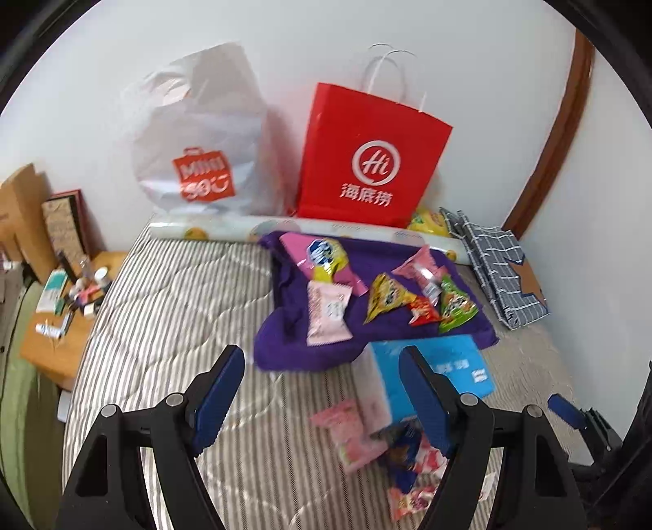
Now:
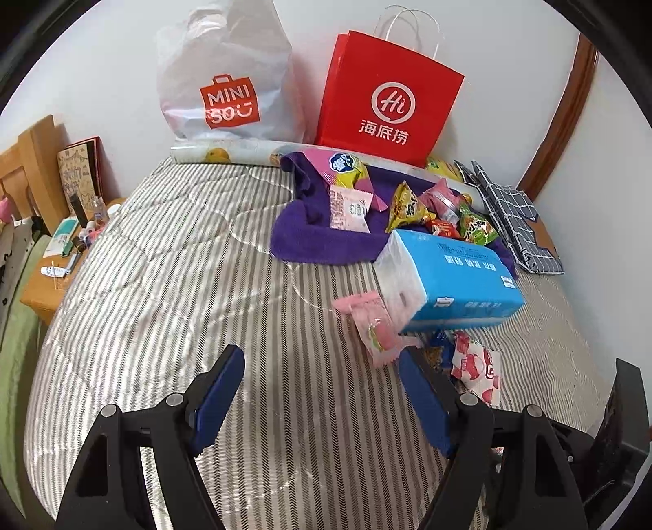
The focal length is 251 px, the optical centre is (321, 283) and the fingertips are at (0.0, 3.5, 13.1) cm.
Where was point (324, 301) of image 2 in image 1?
[304, 412]
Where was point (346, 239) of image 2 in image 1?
[323, 353]
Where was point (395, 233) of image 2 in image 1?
[370, 346]
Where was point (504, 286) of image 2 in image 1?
[474, 382]
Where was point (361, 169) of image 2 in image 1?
[340, 258]
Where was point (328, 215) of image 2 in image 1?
[307, 316]
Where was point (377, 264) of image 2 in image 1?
[354, 366]
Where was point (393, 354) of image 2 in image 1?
[364, 461]
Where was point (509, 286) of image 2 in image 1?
[479, 380]
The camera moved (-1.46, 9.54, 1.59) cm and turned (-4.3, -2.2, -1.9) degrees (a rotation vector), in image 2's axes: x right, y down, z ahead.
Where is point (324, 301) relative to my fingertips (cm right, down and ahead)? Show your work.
Same point in image 1: (304, 412)
Lens distortion: too large to triangulate
Estimated depth ≈ 22.4 cm
Right of the camera = (x - centre x) · depth / focal length = (324 - 321) · 22.4 / 251 = 0.3 cm
Down from the camera = (y - centre y) · depth / focal length = (301 - 283) · 22.4 / 251 = 1.6 cm
From the fingertips = (right, down, depth) - fingertips = (0.3, 1.6, 22.4) - (0.0, 3.5, 13.1) = (0.3, -1.9, 9.3) cm
If I closed now, would that point be between the fingertips? no
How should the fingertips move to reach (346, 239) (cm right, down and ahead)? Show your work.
Same point in image 1: (323, 353)
Lens distortion: small
Corrected for the turn = (323, 353) rotated by (4.3, 2.2, 1.9) degrees = (331, 333)
Disparity in y = 333 - 239 = 94 px
Pixels from centre = 333 - 283 = 50 px
Depth = (focal length · move down - pixels from centre · move ahead) / disparity = (251 · 9.54 - 50 · 1.59) / 94 = (2394.54 - 79.5) / 94 = 2315.04 / 94 = 24.6 cm
Right of the camera = (x - centre x) · depth / focal length = (346 - 321) · 24.6 / 251 = 2.5 cm
Down from the camera = (y - centre y) · depth / focal length = (239 - 283) · 24.6 / 251 = -4.3 cm
From the fingertips = (right, down, depth) - fingertips = (2.5, -4.3, 24.6) - (0.0, 3.5, 13.1) = (2.5, -7.8, 11.5) cm
If I closed now, would that point be between the fingertips? no
